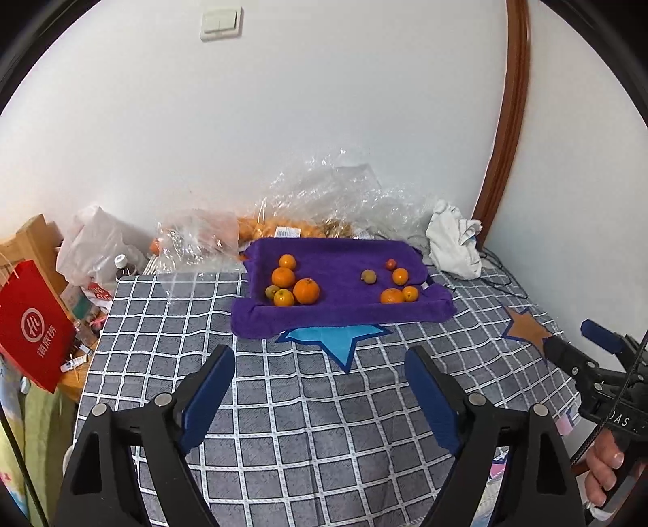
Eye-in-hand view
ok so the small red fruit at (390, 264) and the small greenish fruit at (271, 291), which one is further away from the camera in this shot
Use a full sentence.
Out of the small red fruit at (390, 264) and the small greenish fruit at (271, 291), the one further from the camera is the small red fruit.
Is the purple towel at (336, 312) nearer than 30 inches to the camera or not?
yes
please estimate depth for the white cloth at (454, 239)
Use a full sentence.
The scene depth at the white cloth at (454, 239) is 20.2 inches.
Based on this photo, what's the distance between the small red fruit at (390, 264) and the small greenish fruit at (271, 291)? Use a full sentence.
The direct distance between the small red fruit at (390, 264) and the small greenish fruit at (271, 291) works out to 9.9 inches.
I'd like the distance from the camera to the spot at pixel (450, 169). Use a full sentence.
From the lens, the spot at pixel (450, 169) is about 24.1 inches away.
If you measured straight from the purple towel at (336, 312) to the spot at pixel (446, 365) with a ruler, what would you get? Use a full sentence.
The direct distance between the purple towel at (336, 312) and the spot at pixel (446, 365) works out to 7.4 inches.
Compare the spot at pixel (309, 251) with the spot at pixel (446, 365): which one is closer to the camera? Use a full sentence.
Comparing how far the spot at pixel (309, 251) and the spot at pixel (446, 365) are from the camera, the nearer is the spot at pixel (446, 365).
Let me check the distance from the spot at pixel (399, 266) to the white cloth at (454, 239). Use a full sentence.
As the crow flies, the spot at pixel (399, 266) to the white cloth at (454, 239) is 5.9 inches.
